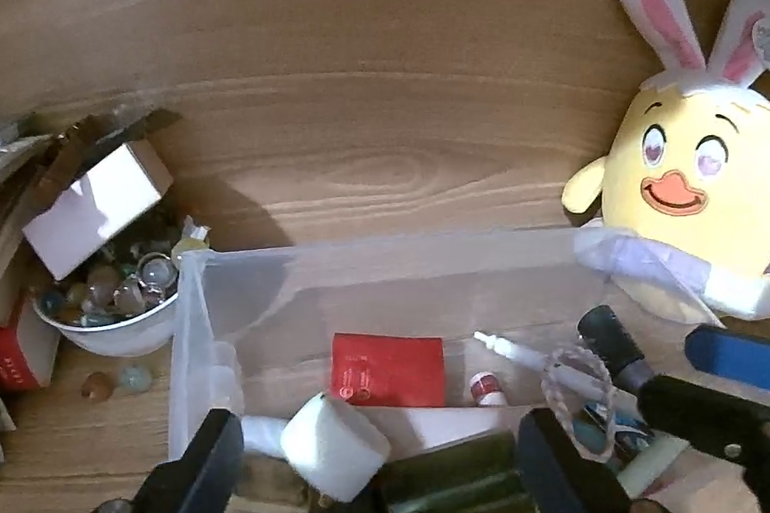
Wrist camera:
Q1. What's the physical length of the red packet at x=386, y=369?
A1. 5.5cm.

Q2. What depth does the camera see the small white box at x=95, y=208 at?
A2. 19.7cm.

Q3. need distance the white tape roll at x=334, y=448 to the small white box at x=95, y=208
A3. 15.8cm.

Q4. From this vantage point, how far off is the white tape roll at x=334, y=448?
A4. 16.4cm.

